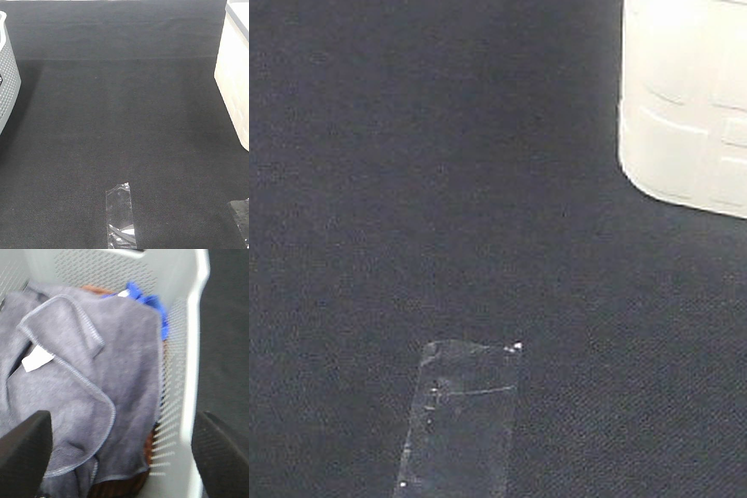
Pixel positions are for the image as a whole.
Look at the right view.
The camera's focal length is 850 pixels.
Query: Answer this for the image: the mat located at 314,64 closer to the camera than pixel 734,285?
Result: No.
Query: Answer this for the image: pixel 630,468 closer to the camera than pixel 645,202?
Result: Yes.
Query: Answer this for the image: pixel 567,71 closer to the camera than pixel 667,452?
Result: No.
